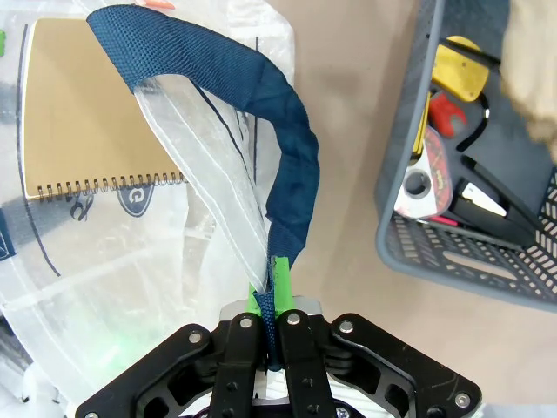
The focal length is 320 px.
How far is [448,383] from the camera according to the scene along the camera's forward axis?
7.0cm

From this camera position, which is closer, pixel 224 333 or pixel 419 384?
pixel 419 384

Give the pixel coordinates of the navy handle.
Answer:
(291, 165)

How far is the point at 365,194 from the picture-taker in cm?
32.7

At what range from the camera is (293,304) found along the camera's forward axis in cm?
12.0

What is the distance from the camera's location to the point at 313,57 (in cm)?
30.4

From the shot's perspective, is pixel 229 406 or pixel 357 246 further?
pixel 357 246

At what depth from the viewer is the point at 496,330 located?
33.3 cm

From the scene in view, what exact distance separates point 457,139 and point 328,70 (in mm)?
157

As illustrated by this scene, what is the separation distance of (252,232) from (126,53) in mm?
85

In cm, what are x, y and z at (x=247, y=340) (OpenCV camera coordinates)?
(-1.0, 4.0, 9.5)

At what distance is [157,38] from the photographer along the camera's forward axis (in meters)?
0.096

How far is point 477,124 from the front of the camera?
0.936 ft

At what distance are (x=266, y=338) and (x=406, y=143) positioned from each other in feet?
0.501

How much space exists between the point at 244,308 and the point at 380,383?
5.9 cm

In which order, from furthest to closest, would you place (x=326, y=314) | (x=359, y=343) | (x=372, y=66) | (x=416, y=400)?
(x=326, y=314), (x=372, y=66), (x=359, y=343), (x=416, y=400)

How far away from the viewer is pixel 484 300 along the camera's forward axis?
1.077 ft

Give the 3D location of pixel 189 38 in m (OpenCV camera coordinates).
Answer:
(-0.035, -0.069, 0.106)
